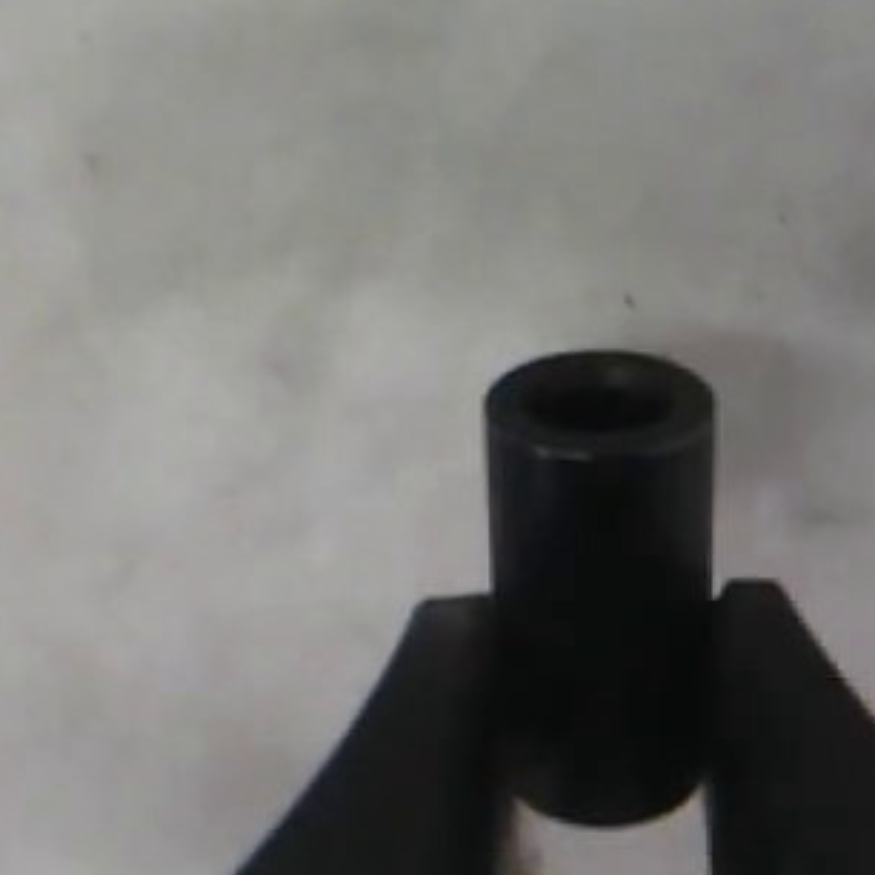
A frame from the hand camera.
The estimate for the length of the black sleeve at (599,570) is 3.7 centimetres.
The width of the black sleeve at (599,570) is 1.7 centimetres.
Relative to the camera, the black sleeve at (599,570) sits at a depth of 10.3 centimetres.
